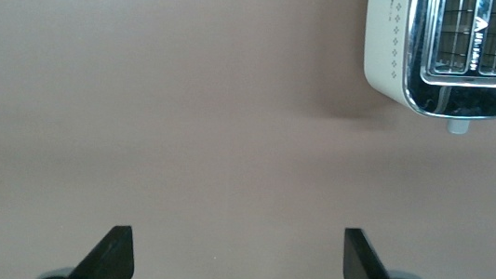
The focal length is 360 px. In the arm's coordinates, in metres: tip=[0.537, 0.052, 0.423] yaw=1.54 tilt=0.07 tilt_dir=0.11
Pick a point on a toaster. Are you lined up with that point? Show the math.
Toaster: at (463, 0)
Where the gripper would land: (253, 92)
Gap right in the image ≈ 0.239 m
Gap up in the image ≈ 0.125 m
Image right, in the arm's axes = (cos(yaw), sin(yaw)) = (cos(1.54), sin(1.54)) = (0.031, 1.000)
Image up, in the arm's axes = (-sin(yaw), cos(yaw)) = (-1.000, 0.031)
Move = gap right · image right + gap up · image up = 0.239 · (0.031, 1.000) + 0.125 · (-1.000, 0.031) = (-0.118, 0.243) m
Goal = tip + move = (0.537, 0.052) + (-0.118, 0.243) = (0.419, 0.295) m
Length of the move = √((-0.118)² + 0.243²) = 0.270 m
Lined up (within 0.02 m)? 0.270 ≥ 0.02, so no
